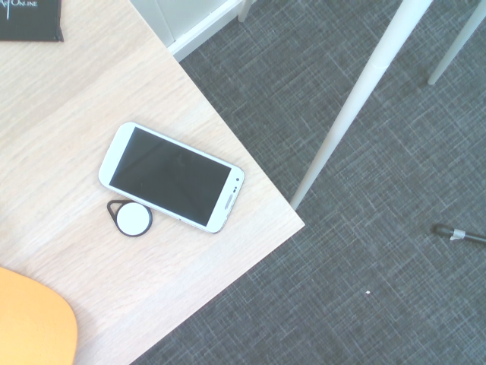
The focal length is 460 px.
Operator: how long the white phone near x=172, y=177 is in cm? Reply in plain English.
Robot: Around 12.6 centimetres long.
Operator: To grasp the white phone near x=172, y=177, what opening width is needed in cm? Reply in plain English.
Robot: My estimate is 6.5 centimetres.
Operator: What's the z-distance of the round white tag near x=134, y=218 from the camera in cm? Reply in plain English.
Robot: Close to 42.2 centimetres.
